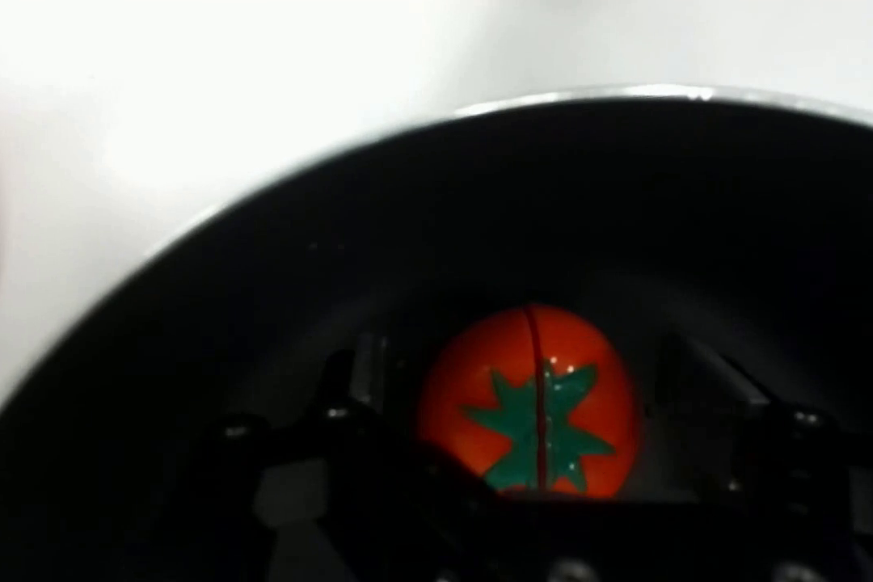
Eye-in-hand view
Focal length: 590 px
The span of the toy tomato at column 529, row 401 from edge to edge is 2.1 inches.
